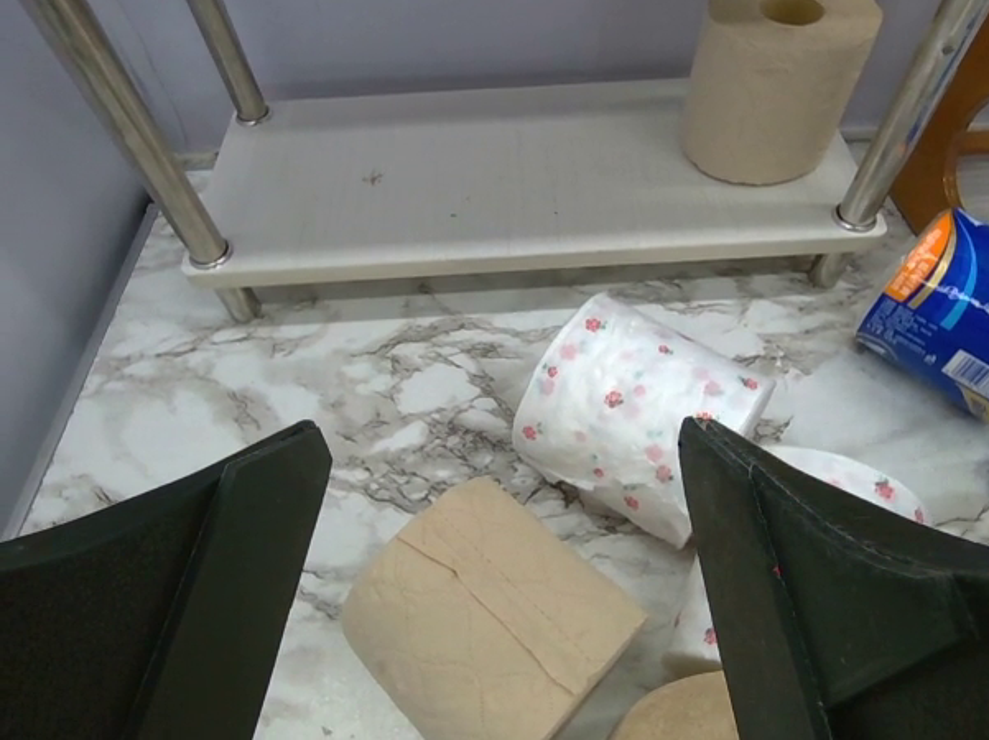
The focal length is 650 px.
Suppose a depth-based mist overlay is applied to the picture. Which of the tan roll at (688, 707) or the tan-brown paper towel roll at (787, 33) would be hidden less by the mist?
A) the tan roll
B) the tan-brown paper towel roll
A
If the photo is trimmed a little at a time from the top, which of the tan roll at (688, 707) or the tan-brown paper towel roll at (787, 33) gets cut off first?
A) the tan-brown paper towel roll
B) the tan roll
A
